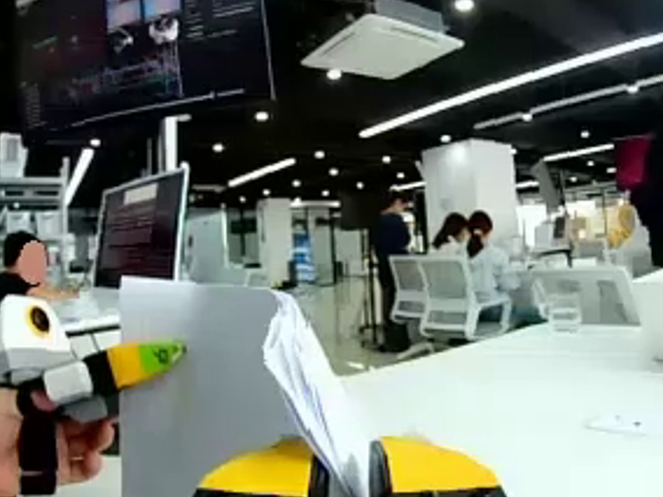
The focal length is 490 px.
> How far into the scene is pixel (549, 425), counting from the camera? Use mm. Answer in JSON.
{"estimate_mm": 520}
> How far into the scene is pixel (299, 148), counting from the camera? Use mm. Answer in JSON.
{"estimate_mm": 5247}
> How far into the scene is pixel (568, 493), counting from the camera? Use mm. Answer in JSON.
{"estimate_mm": 351}
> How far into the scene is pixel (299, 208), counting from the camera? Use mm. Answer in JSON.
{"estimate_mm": 5309}
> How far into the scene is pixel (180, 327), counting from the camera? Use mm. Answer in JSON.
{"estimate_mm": 302}
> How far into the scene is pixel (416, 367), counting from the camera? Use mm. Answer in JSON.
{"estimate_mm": 894}
